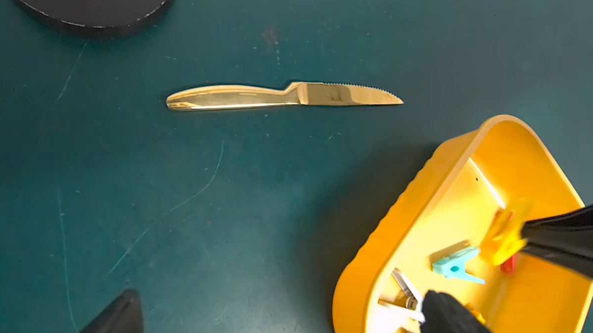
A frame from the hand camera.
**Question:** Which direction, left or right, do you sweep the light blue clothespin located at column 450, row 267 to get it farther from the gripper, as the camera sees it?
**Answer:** right

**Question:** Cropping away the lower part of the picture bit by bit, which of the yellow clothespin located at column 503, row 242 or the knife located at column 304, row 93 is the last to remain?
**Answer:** the knife

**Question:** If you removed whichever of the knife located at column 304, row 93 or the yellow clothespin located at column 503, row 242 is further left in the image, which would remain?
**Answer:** the yellow clothespin

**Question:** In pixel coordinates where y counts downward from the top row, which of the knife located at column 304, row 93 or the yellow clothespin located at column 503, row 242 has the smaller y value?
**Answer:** the knife

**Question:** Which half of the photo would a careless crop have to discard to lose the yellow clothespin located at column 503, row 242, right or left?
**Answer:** right

